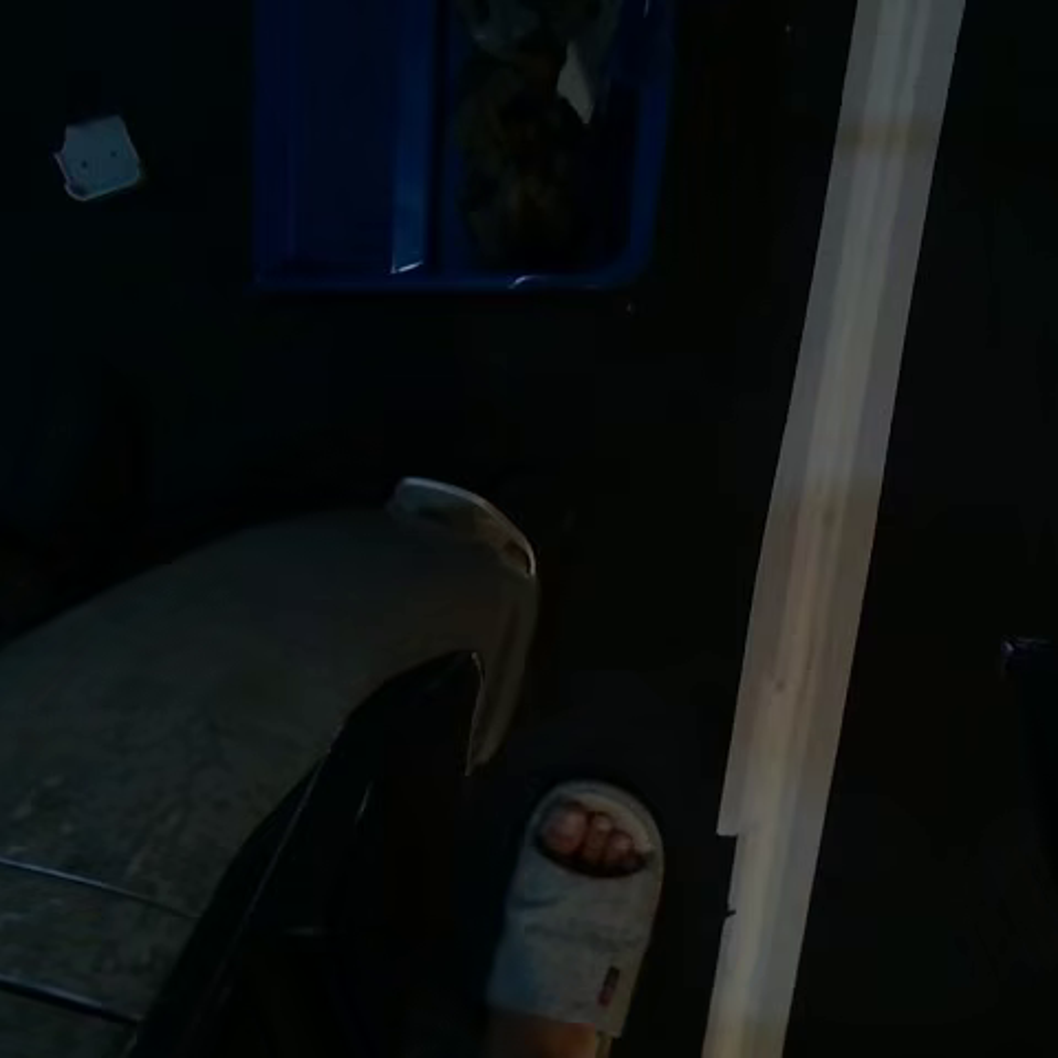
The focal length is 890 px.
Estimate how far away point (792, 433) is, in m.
0.571
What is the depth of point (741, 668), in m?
0.590
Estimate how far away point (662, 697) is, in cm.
58.5
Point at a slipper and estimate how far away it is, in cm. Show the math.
Position in the image: (574, 937)
Endpoints: (512, 886), (651, 922)
Size in the image = √((651 - 512)² + (922 - 886)²) = 144 px
Real size ≈ 9.7 cm
Depth = focal length · real size / size in the image = 890 · 9.7 / 144 = 60.0 cm
